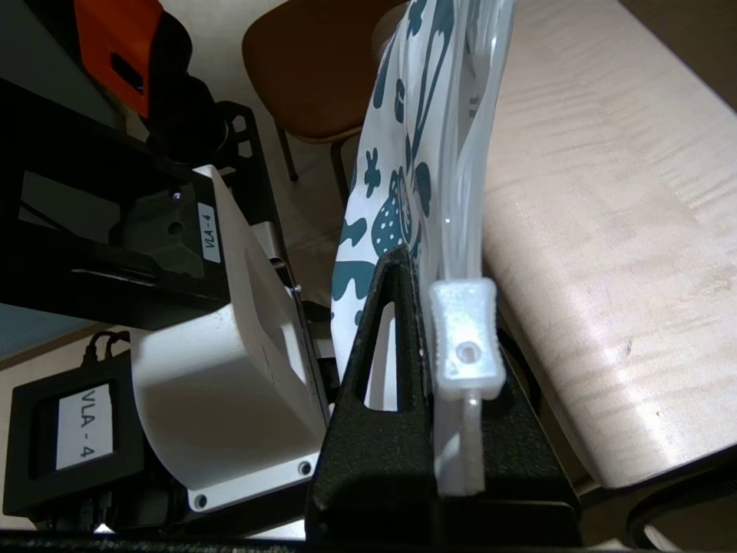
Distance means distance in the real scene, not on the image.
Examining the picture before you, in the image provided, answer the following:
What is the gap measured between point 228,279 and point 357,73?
745 mm

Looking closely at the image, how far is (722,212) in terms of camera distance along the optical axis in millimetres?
327

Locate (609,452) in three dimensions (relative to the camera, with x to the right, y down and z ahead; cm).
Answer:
(13.9, 10.1, 28.1)

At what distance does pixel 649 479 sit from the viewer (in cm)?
26.9

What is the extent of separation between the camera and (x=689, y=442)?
0.875 feet

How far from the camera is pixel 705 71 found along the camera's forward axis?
0.386 m

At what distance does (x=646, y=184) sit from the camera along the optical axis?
34.7 centimetres

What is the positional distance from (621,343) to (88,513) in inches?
17.72

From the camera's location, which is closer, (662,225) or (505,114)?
(662,225)

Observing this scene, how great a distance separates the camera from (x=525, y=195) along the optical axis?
36.1cm

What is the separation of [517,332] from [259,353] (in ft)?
0.584

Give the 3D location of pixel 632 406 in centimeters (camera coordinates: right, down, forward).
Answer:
(15.3, 7.5, 28.2)

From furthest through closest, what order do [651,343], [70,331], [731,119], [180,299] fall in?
[70,331]
[731,119]
[651,343]
[180,299]

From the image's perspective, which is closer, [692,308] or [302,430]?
[692,308]

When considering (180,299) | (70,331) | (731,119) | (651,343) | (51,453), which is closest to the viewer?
(180,299)

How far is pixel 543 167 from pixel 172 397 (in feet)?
0.988

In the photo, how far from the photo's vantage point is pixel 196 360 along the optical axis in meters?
0.251

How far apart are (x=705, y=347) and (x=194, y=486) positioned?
0.396 metres

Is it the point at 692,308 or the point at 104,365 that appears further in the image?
the point at 104,365

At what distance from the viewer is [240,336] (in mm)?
253

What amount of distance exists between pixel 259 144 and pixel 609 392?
52.8 centimetres

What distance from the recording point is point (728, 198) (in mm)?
331

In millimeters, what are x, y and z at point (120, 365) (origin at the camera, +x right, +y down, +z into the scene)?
(-241, 86, 474)
